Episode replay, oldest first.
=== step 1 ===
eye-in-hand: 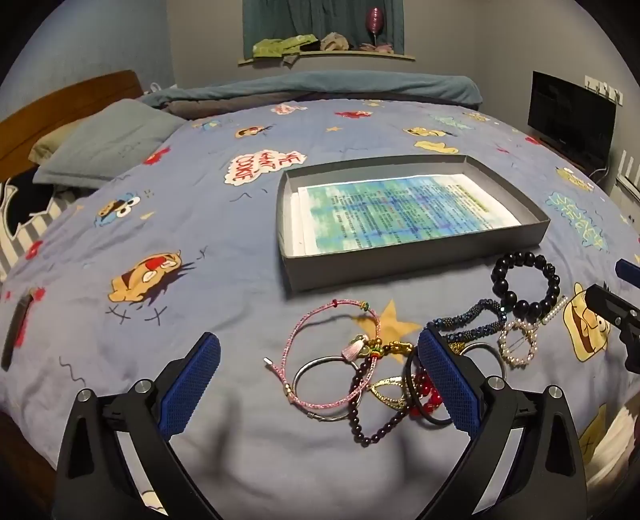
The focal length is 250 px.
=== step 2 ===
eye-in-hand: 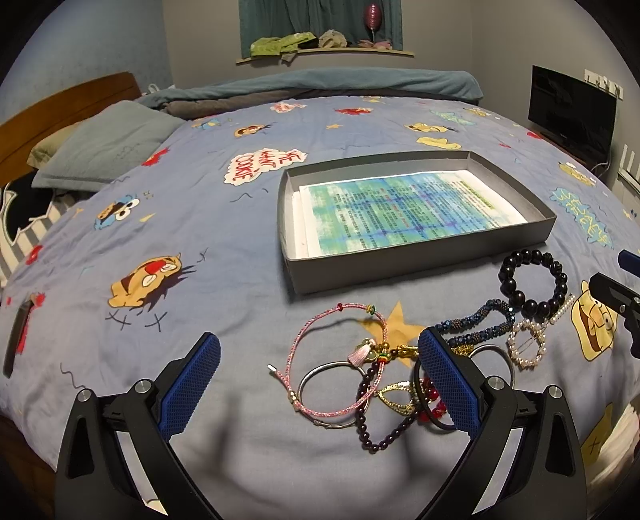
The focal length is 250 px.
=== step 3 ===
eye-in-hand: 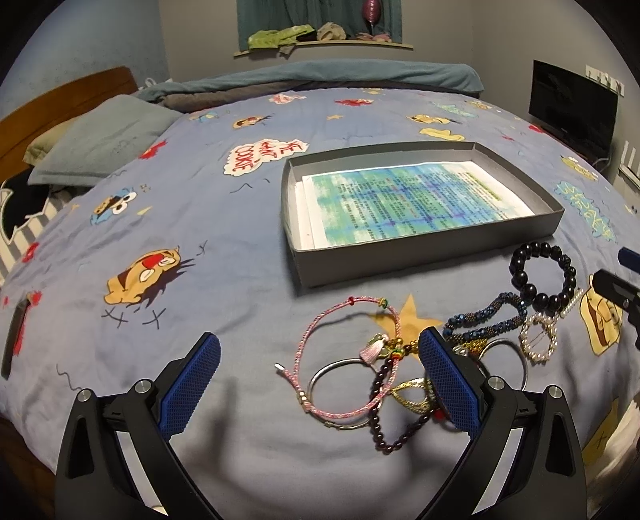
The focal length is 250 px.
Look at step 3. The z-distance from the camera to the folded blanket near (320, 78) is 91 cm.
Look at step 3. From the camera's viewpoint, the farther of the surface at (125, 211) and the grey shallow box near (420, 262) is the surface at (125, 211).
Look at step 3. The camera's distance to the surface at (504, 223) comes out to 16 cm.
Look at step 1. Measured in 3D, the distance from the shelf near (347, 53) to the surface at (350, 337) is 244 cm.
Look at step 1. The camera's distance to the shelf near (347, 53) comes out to 161 cm.
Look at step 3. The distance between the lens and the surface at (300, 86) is 93 cm.
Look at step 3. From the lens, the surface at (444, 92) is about 90 cm away.
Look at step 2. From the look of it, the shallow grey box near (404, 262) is 18 cm from the camera.
